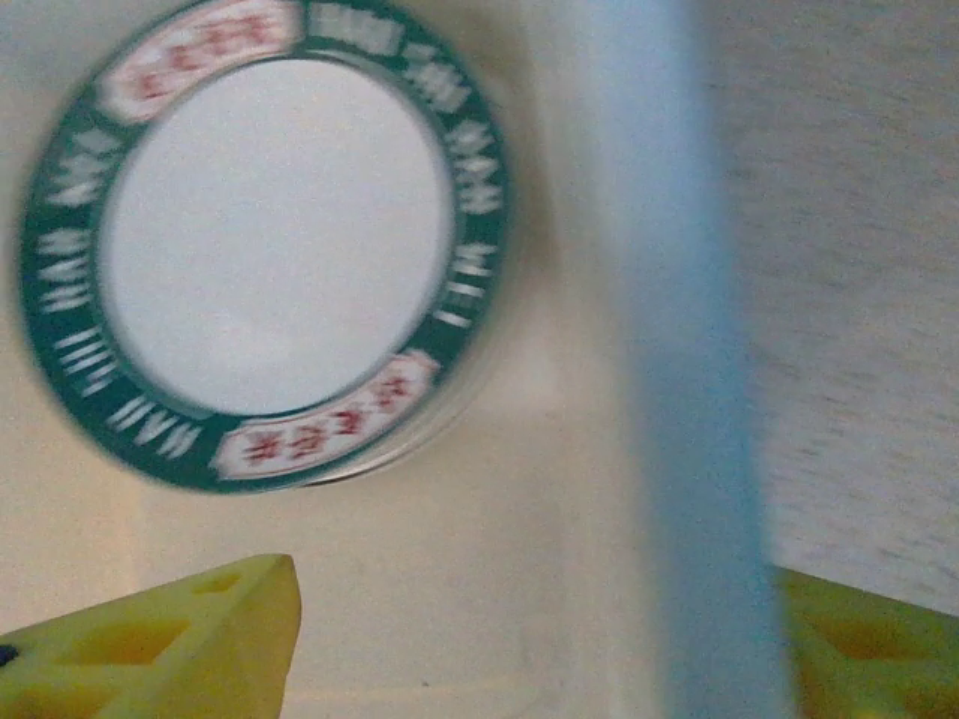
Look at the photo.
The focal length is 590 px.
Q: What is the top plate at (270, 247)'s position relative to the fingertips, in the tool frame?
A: Left 8.0 cm / up 1.6 cm / forward 14.4 cm
